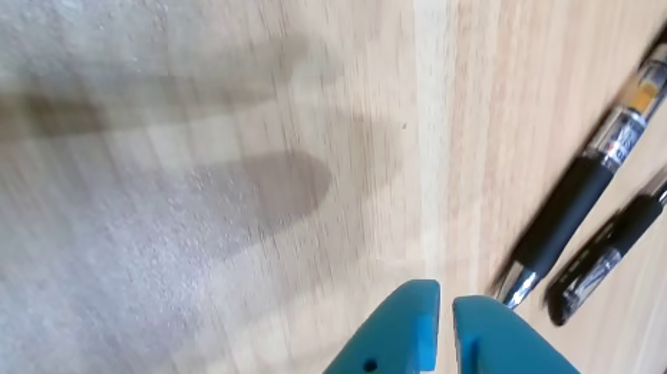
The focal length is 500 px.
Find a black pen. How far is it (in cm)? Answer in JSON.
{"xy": [584, 179], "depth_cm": 20.3}
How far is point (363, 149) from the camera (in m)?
0.141
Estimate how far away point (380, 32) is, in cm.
12.8
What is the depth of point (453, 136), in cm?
16.1
